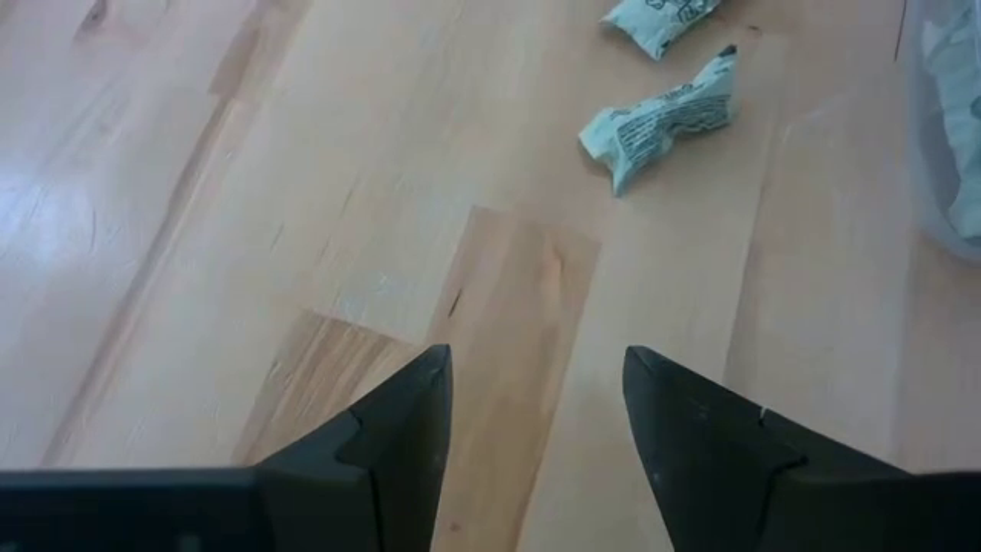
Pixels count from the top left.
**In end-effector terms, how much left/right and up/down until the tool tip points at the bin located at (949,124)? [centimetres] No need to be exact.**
About 13 centimeters to the right and 5 centimeters up.

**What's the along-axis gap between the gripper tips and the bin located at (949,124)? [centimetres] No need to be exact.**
About 7 centimeters.

